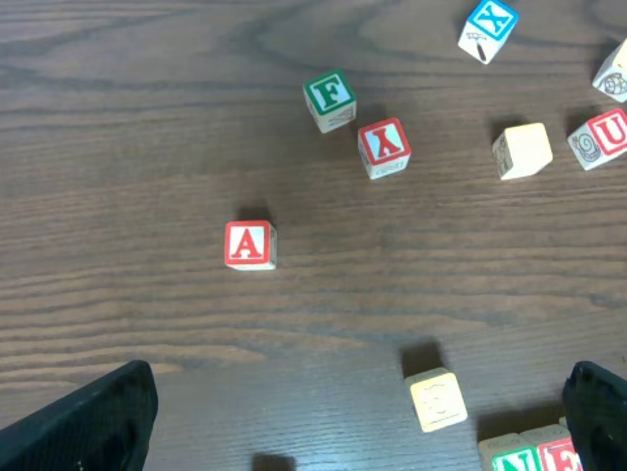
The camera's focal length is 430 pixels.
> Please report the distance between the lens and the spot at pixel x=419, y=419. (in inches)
The spot at pixel x=419, y=419 sits about 10.4 inches away.
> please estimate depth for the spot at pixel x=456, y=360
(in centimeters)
29.6 centimeters, roughly.
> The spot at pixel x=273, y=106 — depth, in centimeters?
That's 34.7 centimeters.
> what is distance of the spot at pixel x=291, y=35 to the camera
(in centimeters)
Looks like 35.9 centimeters.
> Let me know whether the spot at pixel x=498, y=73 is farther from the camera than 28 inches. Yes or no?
no
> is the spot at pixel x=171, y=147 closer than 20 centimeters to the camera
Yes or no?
no
